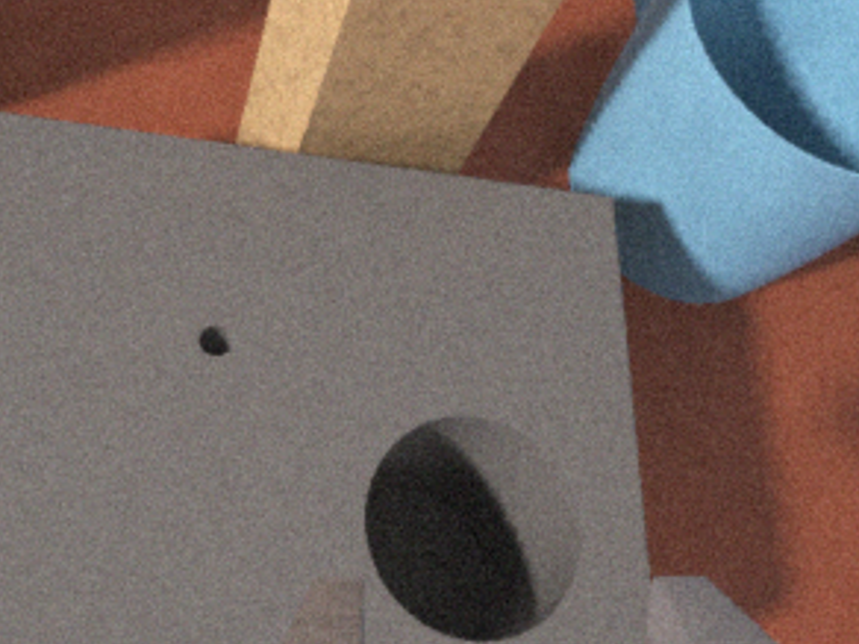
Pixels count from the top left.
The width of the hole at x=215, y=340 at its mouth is 6 millimetres.
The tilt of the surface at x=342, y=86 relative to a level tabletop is 90 deg.
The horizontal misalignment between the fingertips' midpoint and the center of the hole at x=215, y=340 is 66 millimetres.
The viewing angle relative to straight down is 29 deg.
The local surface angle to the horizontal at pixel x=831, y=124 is 84 deg.
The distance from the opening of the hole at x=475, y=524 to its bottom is 53 millimetres.
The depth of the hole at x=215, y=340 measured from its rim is 12 millimetres.
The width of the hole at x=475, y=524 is 42 millimetres.
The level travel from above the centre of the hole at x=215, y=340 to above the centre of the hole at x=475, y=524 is 58 millimetres.
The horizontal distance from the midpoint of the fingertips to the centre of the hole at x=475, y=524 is 39 millimetres.
